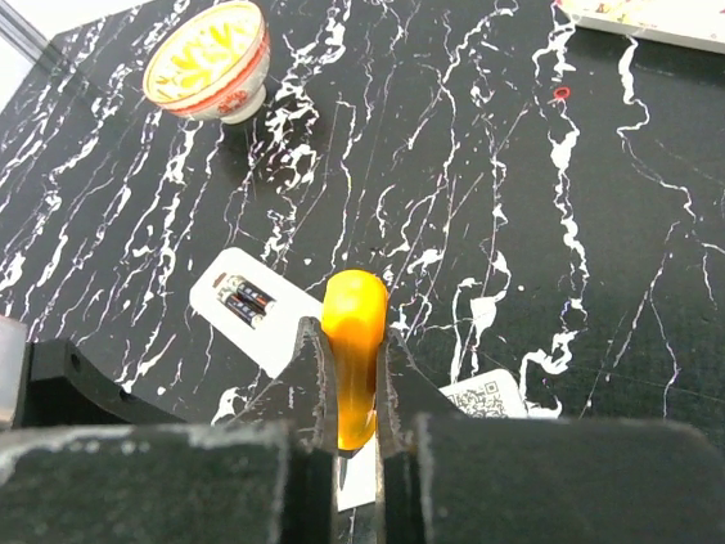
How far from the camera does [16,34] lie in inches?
28.73

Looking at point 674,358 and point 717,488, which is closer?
point 717,488

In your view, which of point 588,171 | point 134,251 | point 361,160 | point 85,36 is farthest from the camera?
point 85,36

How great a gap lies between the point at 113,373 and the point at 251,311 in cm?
11.9

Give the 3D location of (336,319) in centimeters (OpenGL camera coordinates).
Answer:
(-0.6, -1.1, -11.7)

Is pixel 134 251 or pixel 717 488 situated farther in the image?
pixel 134 251

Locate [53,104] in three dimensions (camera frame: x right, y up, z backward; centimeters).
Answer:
(-38.5, 20.8, -62.8)

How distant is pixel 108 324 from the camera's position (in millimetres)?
379

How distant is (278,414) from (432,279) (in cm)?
20.8

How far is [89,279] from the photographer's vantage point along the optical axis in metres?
0.416

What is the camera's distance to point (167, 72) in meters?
0.438

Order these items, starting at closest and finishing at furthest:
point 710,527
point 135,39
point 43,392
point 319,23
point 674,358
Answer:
point 710,527
point 43,392
point 674,358
point 319,23
point 135,39

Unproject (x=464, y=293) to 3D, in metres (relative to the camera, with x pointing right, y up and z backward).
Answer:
(0.055, -0.012, -0.271)

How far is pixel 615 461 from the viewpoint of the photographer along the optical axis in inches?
1.37

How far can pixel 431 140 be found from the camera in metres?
0.337

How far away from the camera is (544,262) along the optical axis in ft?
0.857

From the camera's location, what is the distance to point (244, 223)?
372mm

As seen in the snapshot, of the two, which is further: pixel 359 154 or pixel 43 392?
pixel 359 154

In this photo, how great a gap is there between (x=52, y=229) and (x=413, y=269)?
377 millimetres

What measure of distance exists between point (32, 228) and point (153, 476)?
0.559m

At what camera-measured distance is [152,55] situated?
0.582 metres

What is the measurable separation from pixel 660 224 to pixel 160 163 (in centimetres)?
40.1

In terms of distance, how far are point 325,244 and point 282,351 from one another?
0.076 meters
